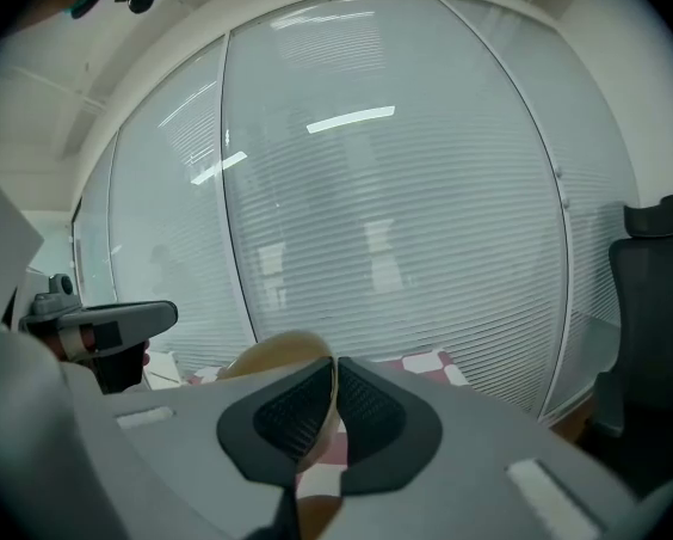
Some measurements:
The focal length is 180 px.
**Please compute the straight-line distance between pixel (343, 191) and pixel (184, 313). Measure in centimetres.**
71.3 centimeters

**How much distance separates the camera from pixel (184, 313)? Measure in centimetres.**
56.5 centimeters

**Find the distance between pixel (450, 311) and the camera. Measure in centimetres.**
42.0 centimeters

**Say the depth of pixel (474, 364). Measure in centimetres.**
41.8 centimeters

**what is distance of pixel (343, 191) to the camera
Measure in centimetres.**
43.5 centimeters

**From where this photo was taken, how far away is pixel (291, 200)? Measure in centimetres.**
46.0 centimeters

